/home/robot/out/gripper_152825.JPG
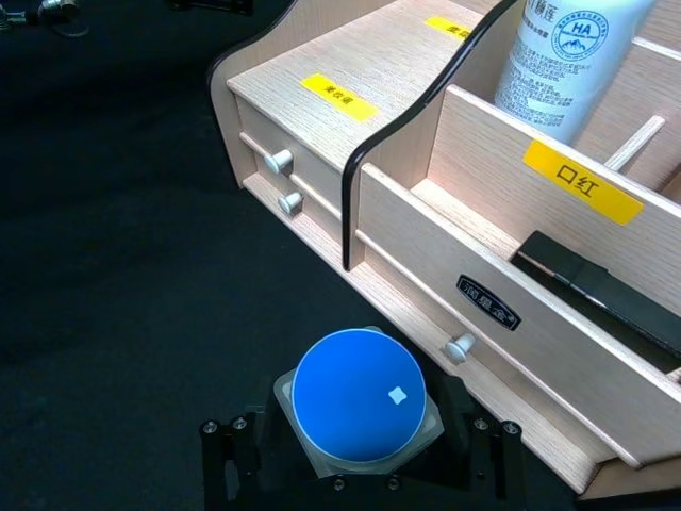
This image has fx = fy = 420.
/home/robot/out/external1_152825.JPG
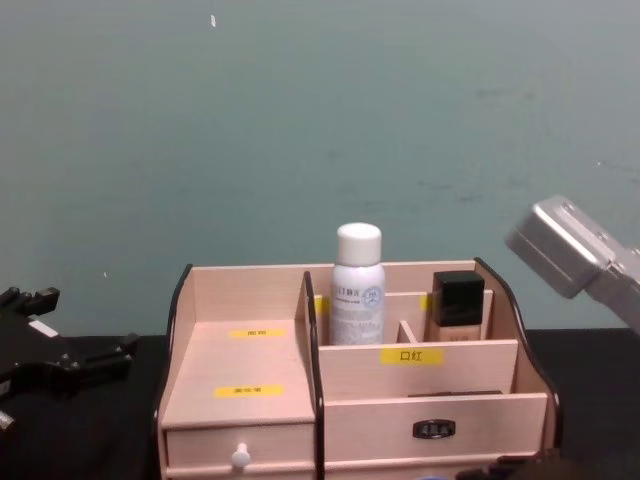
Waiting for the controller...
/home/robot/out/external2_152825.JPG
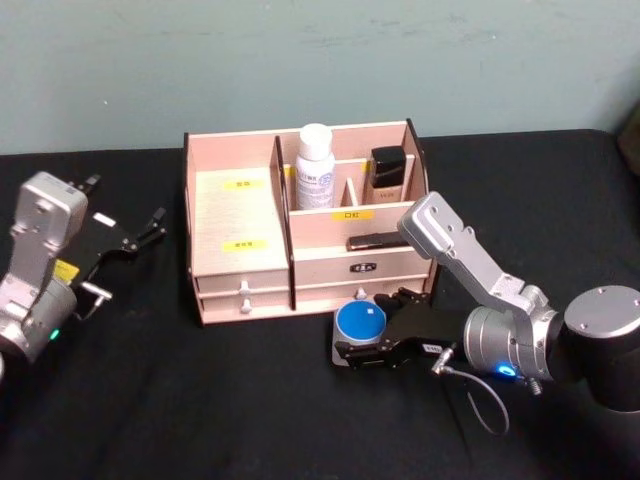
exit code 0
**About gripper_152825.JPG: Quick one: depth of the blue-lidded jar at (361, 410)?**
0.164 m

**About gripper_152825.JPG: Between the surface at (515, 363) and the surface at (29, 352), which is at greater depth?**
the surface at (29, 352)

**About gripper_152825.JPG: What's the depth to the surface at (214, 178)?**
0.314 m

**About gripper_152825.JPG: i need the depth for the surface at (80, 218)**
0.294 m

